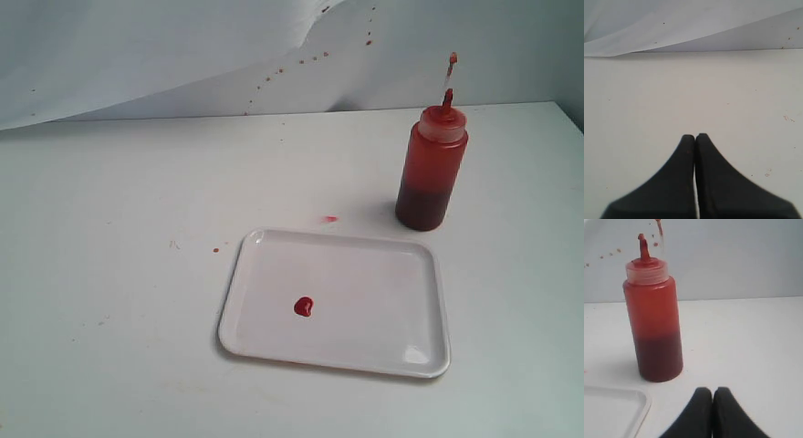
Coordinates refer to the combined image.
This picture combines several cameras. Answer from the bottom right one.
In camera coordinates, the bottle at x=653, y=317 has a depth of 40.0cm.
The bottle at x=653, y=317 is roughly 6.8cm across.
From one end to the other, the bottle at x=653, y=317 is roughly 21.1cm.
